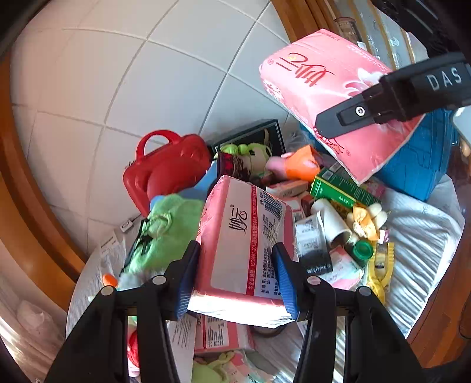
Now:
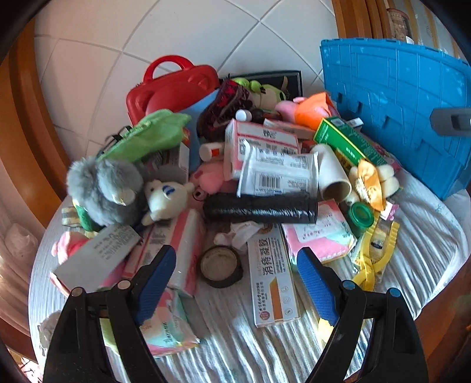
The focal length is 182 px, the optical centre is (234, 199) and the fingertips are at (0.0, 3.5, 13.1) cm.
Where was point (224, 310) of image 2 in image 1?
[282, 351]
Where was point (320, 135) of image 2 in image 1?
[315, 190]
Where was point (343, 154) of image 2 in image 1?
[337, 202]
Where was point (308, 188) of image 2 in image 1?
[319, 244]
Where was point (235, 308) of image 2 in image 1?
[290, 347]
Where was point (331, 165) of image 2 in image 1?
[332, 219]
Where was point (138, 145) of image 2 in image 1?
[172, 244]
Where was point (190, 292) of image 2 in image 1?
[253, 347]
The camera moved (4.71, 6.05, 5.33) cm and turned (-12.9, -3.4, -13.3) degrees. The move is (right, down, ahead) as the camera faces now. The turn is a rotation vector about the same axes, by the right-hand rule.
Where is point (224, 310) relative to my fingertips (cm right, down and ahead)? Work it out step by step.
Match in image 1: (282, 351)
Lens distortion: too large to triangulate
Estimated depth ≈ 18.0 cm
Right of the camera ≈ -1.2 cm
Down from the camera ≈ 12.7 cm
From the fingertips = (right, down, depth) − fingertips = (-1.2, 12.7, 18.0) − (0.0, 3.5, 13.1) = (-1.2, 9.2, 4.9) cm
Between the fingers? no
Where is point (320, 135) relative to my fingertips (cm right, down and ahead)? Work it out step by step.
Match in image 1: (315, 190)
Lens distortion: too large to triangulate
Estimated depth ≈ 28.6 cm
Right of the camera ≈ 15.6 cm
Down from the camera ≈ -11.5 cm
From the fingertips = (right, down, depth) − fingertips = (15.6, -11.5, 28.6) − (0.0, 3.5, 13.1) = (15.6, -15.0, 15.5) cm
Between the fingers? no
